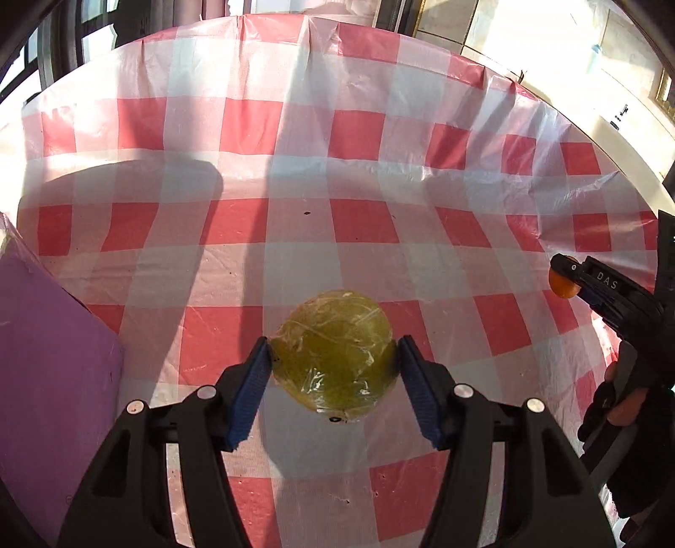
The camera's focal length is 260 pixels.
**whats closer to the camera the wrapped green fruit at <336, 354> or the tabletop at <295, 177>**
wrapped green fruit

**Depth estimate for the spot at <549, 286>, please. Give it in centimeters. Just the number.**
22.6

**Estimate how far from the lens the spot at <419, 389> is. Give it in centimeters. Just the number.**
8.5

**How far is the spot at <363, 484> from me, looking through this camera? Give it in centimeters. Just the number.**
11.1

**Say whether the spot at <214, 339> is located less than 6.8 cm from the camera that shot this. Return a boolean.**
false

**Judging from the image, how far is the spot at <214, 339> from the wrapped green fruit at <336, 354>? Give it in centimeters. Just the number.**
9.1

